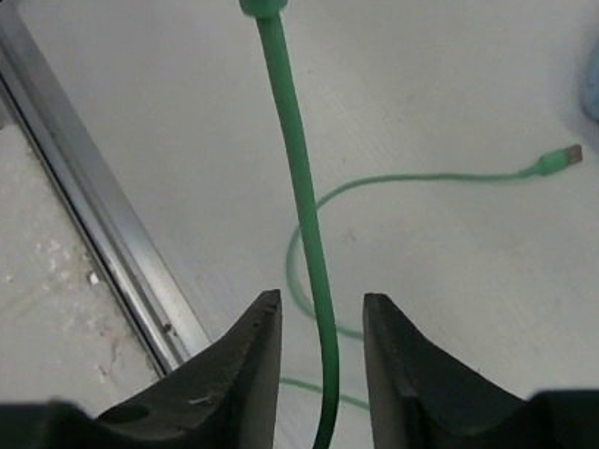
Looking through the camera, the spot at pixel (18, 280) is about 41.2 centimeters away.
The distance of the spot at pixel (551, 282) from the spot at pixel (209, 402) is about 33.0 centimeters.
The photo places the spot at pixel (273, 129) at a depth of 41.7 centimeters.
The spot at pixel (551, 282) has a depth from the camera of 36.1 centimeters.
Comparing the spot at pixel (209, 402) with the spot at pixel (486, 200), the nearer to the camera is the spot at pixel (209, 402).
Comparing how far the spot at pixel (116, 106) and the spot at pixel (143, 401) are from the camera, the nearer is the spot at pixel (143, 401).
